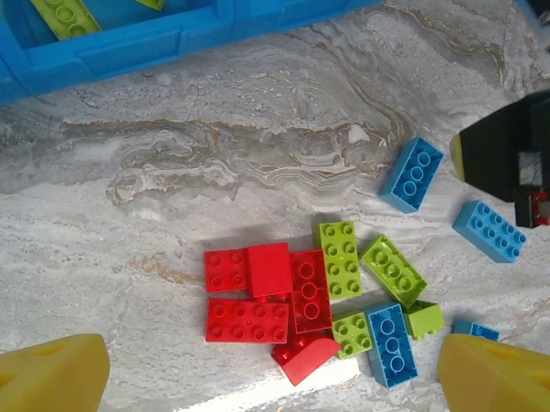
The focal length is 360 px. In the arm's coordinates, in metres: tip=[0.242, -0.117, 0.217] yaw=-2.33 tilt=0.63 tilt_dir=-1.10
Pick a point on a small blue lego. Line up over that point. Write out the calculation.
Small blue lego: at (392, 360)
Going straight down, the gripper lands at: (215, 301)
Offset right in the picture ≈ 0.152 m
Offset up in the picture ≈ -0.054 m
Picture right, in the arm's axes = (cos(yaw), sin(yaw)) = (cos(-2.33), sin(-2.33)) = (-0.688, -0.725)
Picture up, in the arm's axes = (-sin(yaw), cos(yaw)) = (0.725, -0.688)
Move = offset right * picture right + offset up * picture up = 0.152 * (-0.688, -0.725) + (-0.054) * (0.725, -0.688) = (-0.144, -0.073) m
New position = tip + move = (0.242, -0.117) + (-0.144, -0.073) = (0.098, -0.190) m
Length of the move = sqrt((-0.144)^2 + (-0.073)^2) = 0.161 m
Lined up before moving (within 0.02 m)? 0.161 >= 0.02, so no
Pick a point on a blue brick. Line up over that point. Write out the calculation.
Blue brick: at (414, 171)
Going straight down, the gripper lands at: (215, 301)
Offset right in the picture ≈ 0.180 m
Offset up in the picture ≈ 0.113 m
Picture right, in the arm's axes = (cos(yaw), sin(yaw)) = (cos(-2.33), sin(-2.33)) = (-0.688, -0.725)
Picture up, in the arm's axes = (-sin(yaw), cos(yaw)) = (0.725, -0.688)
Move = offset right * picture right + offset up * picture up = 0.180 * (-0.688, -0.725) + 0.113 * (0.725, -0.688) = (-0.042, -0.208) m
New position = tip + move = (0.242, -0.117) + (-0.042, -0.208) = (0.200, -0.325) m
Length of the move = sqrt((-0.042)^2 + (-0.208)^2) = 0.212 m
Lined up before moving (within 0.02 m)? 0.212 >= 0.02, so no
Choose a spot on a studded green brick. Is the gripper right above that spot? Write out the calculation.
Studded green brick: at (349, 326)
Going straight down, the gripper lands at: (215, 301)
Offset right in the picture ≈ 0.110 m
Offset up in the picture ≈ -0.023 m
Picture right, in the arm's axes = (cos(yaw), sin(yaw)) = (cos(-2.33), sin(-2.33)) = (-0.688, -0.725)
Picture up, in the arm's axes = (-sin(yaw), cos(yaw)) = (0.725, -0.688)
Move = offset right * picture right + offset up * picture up = 0.110 * (-0.688, -0.725) + (-0.023) * (0.725, -0.688) = (-0.092, -0.064) m
New position = tip + move = (0.242, -0.117) + (-0.092, -0.064) = (0.150, -0.181) m
Length of the move = sqrt((-0.092)^2 + (-0.064)^2) = 0.112 m
Lined up (within 0.02 m)? 0.112 >= 0.02, so no
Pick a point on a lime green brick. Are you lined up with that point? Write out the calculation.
Lime green brick: at (334, 237)
Going straight down, the gripper lands at: (215, 301)
Offset right in the picture ≈ 0.098 m
Offset up in the picture ≈ 0.050 m
Picture right, in the arm's axes = (cos(yaw), sin(yaw)) = (cos(-2.33), sin(-2.33)) = (-0.688, -0.725)
Picture up, in the arm's axes = (-sin(yaw), cos(yaw)) = (0.725, -0.688)
Move = offset right * picture right + offset up * picture up = 0.098 * (-0.688, -0.725) + 0.050 * (0.725, -0.688) = (-0.031, -0.105) m
New position = tip + move = (0.242, -0.117) + (-0.031, -0.105) = (0.211, -0.222) m
Length of the move = sqrt((-0.031)^2 + (-0.105)^2) = 0.109 m
Lined up (within 0.02 m)? 0.109 >= 0.02, so no
